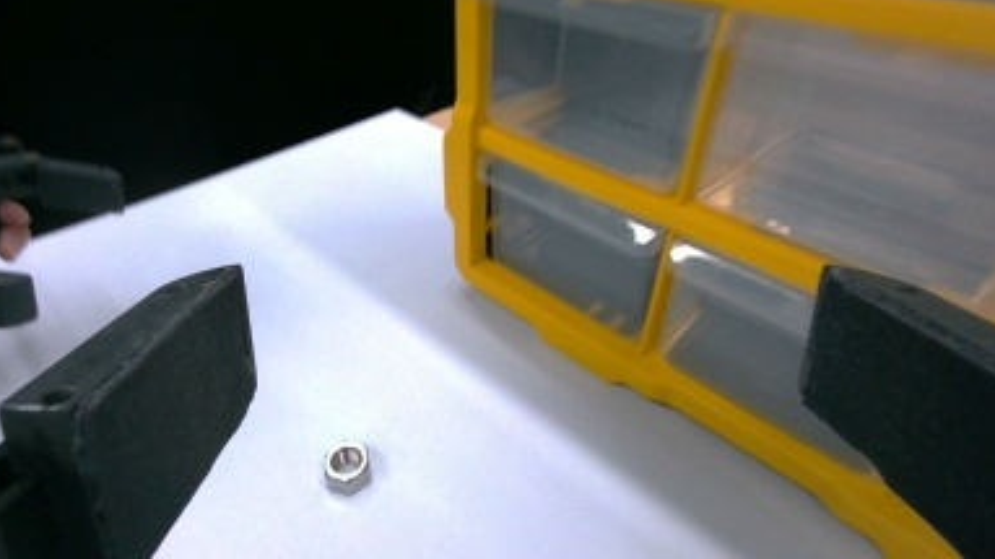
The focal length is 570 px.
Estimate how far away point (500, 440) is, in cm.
29.0
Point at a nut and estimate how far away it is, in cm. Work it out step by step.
Location: (346, 458)
Endpoints: (348, 443), (348, 495)
Span in pixels = 495 - 443 = 52 px
Real span ≈ 2.4 cm
Distance = focal length * real span / span in pixels = 570 * 2.4 / 52 = 26.3 cm
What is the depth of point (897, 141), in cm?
18.4
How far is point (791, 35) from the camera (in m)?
0.190
